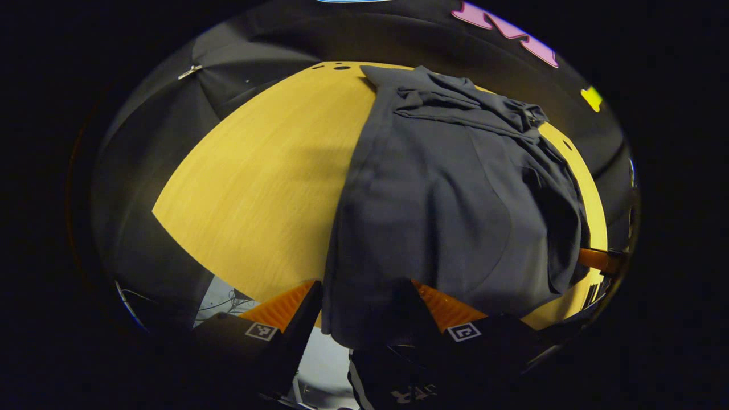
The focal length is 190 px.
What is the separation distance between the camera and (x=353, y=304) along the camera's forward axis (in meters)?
0.14

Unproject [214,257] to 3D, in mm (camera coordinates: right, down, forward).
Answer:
(-167, 62, 146)

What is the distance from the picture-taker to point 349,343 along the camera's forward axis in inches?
4.76

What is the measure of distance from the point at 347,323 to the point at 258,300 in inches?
3.43

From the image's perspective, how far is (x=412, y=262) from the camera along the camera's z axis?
157mm

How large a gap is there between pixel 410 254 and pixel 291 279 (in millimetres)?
114

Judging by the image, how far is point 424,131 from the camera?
230 mm

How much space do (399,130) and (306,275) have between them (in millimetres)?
237

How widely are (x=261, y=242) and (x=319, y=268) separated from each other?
0.221 ft

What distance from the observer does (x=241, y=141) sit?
23.0 centimetres

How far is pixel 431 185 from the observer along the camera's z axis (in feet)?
0.62

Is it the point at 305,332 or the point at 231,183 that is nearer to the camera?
the point at 305,332

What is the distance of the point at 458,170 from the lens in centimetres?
19.3

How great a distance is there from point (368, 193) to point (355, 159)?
5.5cm

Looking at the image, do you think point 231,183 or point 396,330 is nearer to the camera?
point 396,330

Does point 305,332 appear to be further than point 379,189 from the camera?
No

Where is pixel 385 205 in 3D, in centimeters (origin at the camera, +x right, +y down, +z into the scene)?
(2.2, -0.4, 18.2)

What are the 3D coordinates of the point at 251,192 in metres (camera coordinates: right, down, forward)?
(-0.134, -0.022, 0.187)

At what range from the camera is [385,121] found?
0.783 ft

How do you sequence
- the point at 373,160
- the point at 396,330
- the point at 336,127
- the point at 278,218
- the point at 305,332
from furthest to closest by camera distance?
the point at 336,127, the point at 373,160, the point at 278,218, the point at 396,330, the point at 305,332

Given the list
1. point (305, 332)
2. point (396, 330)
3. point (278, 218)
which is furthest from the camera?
point (278, 218)

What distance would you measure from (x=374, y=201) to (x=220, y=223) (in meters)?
0.18

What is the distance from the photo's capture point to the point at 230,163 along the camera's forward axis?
20.8cm
